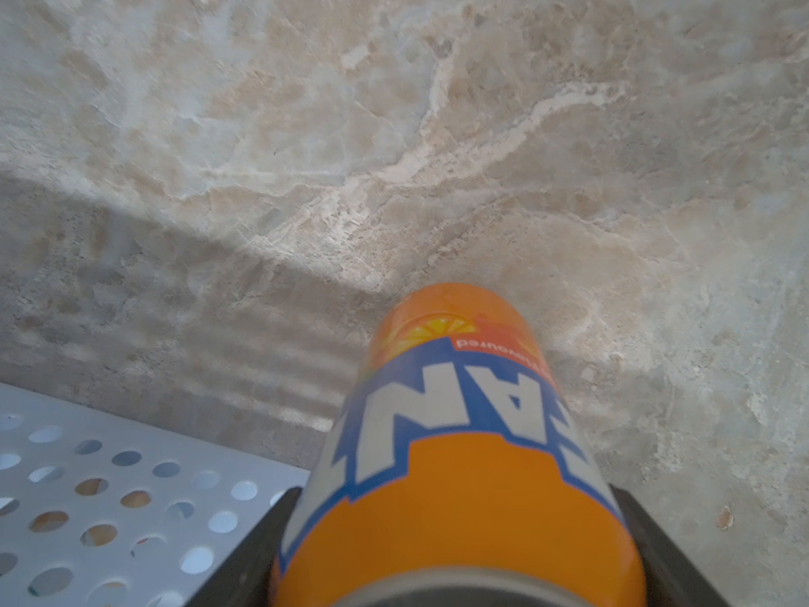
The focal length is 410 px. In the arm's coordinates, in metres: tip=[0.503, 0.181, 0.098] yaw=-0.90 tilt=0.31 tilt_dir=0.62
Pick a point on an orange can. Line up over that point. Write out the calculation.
Orange can: pixel (456, 511)
Going straight down, the gripper lands at: (454, 369)
Gap right in the image ≈ -0.001 m
Gap up in the image ≈ 0.025 m (as if seen from straight overhead; perspective puts the point's pixel below the landing spot)
Image right, in the arm's axes = (cos(yaw), sin(yaw)) = (cos(-0.90), sin(-0.90)) = (0.622, -0.783)
Image up, in the arm's axes = (-sin(yaw), cos(yaw)) = (0.783, 0.622)
Move = gap right × image right + gap up × image up = -0.001 × (0.622, -0.783) + 0.025 × (0.783, 0.622) = (0.019, 0.016) m
New position = tip + move = (0.503, 0.181) + (0.019, 0.016) = (0.522, 0.197) m
Length of the move = √(0.019² + 0.016²) = 0.025 m
Lined up already (within 0.02 m)? 0.025 ≥ 0.02, so no
